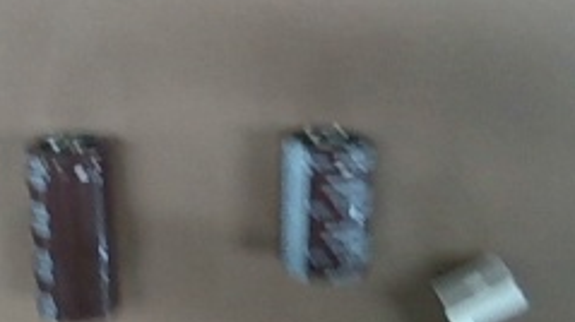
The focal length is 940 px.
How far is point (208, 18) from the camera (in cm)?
32.6
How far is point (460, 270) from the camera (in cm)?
33.9
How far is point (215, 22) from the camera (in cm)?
32.6
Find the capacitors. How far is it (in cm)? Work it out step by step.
Pixel: (75, 224)
Endpoints: (28, 230), (110, 227)
Apparent span = √((110 − 28)² + (230 − 227)²) = 82 px
Physical span ≈ 2.8 cm
Distance = focal length × physical span ÷ apparent span = 940 × 2.8 ÷ 82 = 32.1 cm
